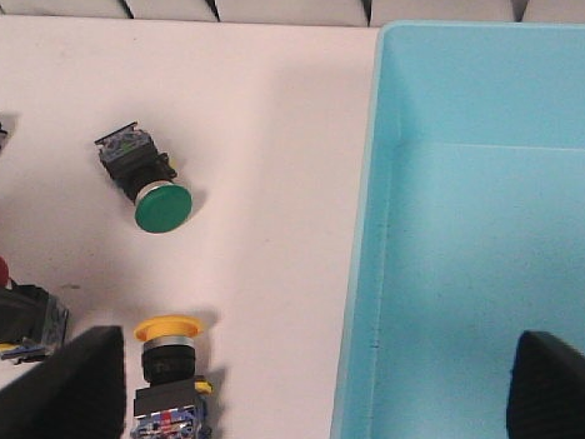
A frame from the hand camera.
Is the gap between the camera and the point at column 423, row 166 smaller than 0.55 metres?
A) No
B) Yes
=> B)
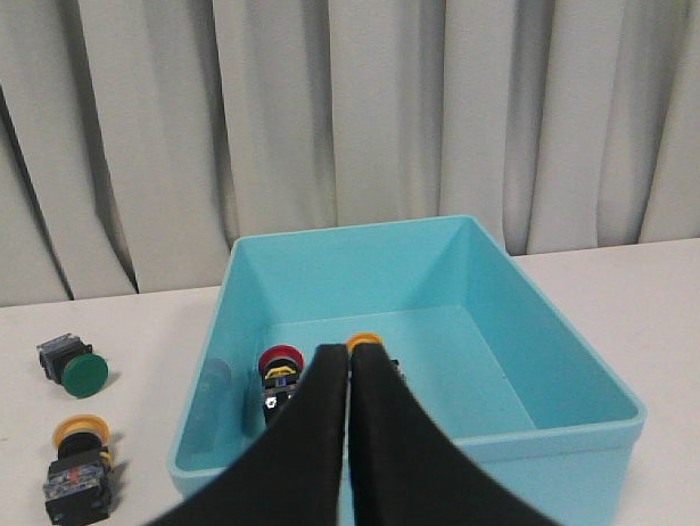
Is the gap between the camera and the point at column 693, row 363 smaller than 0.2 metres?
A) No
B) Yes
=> A)
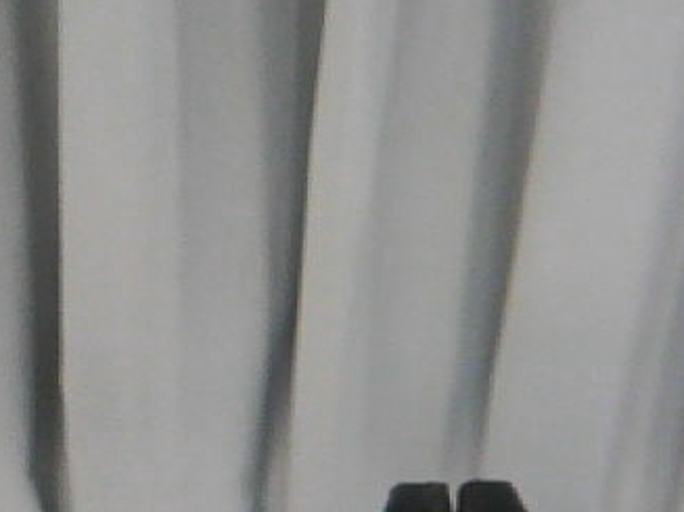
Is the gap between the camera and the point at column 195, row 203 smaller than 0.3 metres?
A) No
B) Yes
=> A)
